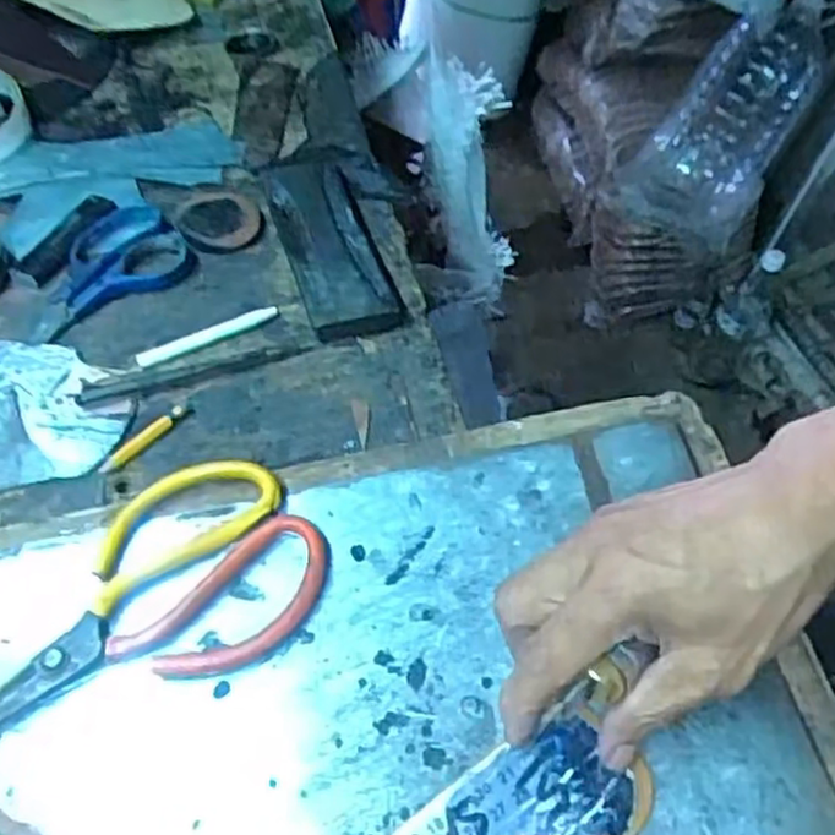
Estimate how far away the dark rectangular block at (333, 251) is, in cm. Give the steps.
Edges: (301, 162), (364, 334)
Real size ≈ 11.8 cm
Size in the image = √((364 − 301)² + (334 − 162)²) = 183 px
Focal length ≈ 890 px
Distance from the camera = focal length × real size ÷ size in the image = 890 × 11.8 ÷ 183 = 57.4 cm
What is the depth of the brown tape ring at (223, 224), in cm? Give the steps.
Edges: (172, 220), (264, 220)
Real size ≈ 6.1 cm
Size in the image = 264 − 172 = 92 px
Distance from the camera = focal length × real size ÷ size in the image = 890 × 6.1 ÷ 92 = 59.0 cm
